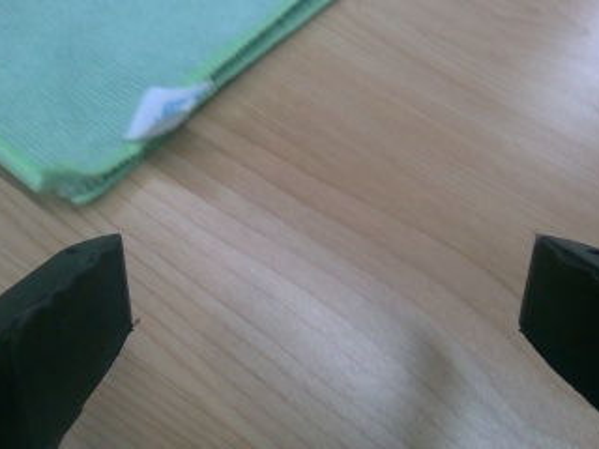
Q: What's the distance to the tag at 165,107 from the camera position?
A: Approx. 0.142 meters.
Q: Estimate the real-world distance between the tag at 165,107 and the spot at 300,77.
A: Approx. 0.062 meters.
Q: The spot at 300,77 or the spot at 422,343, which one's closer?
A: The spot at 422,343.
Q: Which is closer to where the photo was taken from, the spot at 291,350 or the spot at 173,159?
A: The spot at 291,350.
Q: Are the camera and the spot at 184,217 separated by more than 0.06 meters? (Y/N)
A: Y.
